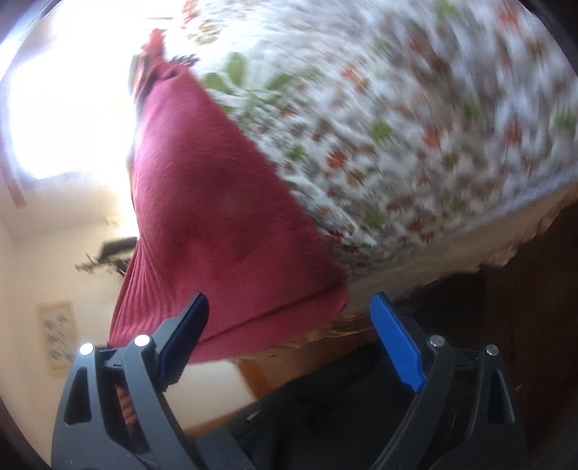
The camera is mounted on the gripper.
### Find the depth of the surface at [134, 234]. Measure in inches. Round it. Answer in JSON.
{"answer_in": 98}

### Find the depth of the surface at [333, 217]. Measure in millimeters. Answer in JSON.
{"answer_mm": 161}

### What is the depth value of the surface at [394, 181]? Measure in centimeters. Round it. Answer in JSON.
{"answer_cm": 12}

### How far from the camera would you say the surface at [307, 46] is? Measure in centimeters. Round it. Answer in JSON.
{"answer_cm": 12}

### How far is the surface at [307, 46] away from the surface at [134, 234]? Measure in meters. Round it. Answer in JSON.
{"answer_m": 3.18}

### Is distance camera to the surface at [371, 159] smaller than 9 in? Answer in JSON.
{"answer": true}

